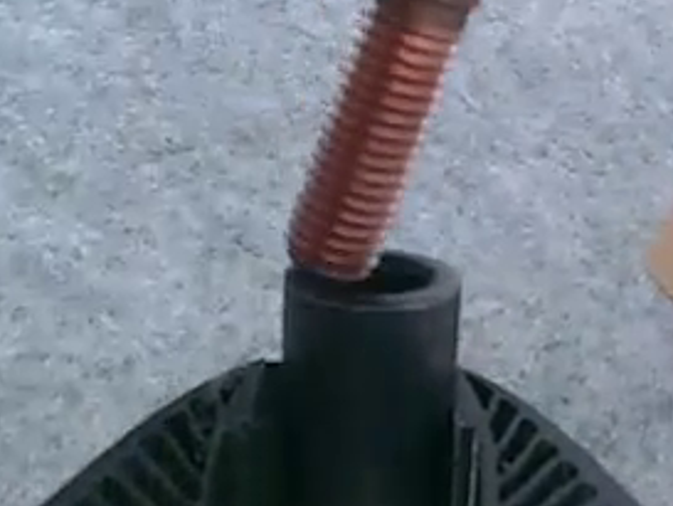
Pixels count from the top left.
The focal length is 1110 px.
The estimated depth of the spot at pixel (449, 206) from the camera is 364 mm.
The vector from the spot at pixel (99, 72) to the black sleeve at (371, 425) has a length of 278 mm.
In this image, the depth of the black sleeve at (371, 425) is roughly 124 mm.
